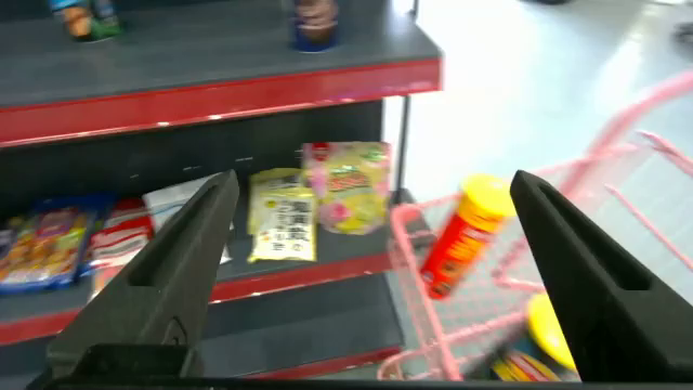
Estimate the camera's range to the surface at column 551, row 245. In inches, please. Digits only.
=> 4.0
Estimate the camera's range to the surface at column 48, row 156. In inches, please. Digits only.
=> 30.7
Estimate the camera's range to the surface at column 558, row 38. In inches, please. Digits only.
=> 91.4
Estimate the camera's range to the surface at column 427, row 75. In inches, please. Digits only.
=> 16.2
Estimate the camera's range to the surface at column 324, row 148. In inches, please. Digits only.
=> 25.8
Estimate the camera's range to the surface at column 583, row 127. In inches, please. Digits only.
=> 68.1
